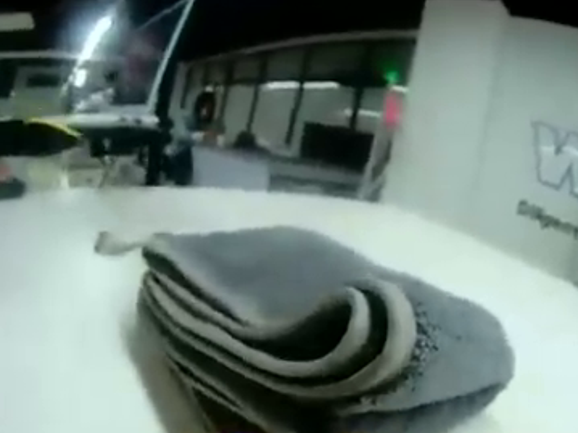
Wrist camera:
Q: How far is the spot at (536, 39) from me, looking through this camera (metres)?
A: About 1.98m
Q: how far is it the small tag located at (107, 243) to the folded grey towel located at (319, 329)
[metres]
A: About 0.31m
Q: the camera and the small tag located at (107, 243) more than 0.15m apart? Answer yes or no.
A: Yes
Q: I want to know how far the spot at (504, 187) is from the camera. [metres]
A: About 2.24m
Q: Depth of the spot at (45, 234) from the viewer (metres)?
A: About 0.33m
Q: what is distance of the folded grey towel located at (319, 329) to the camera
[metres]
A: About 0.10m
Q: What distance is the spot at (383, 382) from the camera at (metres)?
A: About 0.09m
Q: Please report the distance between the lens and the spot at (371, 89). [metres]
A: About 3.66m
